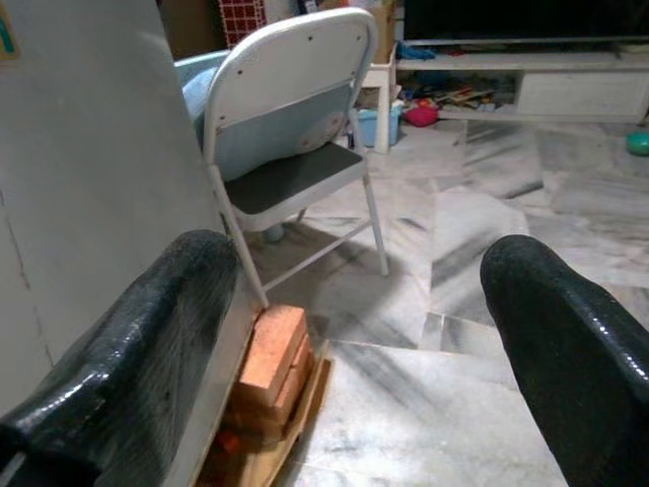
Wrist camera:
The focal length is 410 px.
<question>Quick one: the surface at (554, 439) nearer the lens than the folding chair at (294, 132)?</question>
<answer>yes</answer>
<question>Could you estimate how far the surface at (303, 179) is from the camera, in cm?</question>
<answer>About 92.0 cm.</answer>
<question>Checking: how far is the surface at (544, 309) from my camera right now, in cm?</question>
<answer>Depth: 7.7 cm.</answer>
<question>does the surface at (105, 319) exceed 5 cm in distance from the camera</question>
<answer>yes</answer>
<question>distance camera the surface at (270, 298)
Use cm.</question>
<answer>Roughly 114.1 cm from the viewpoint.</answer>
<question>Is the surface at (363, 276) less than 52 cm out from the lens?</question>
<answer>no</answer>
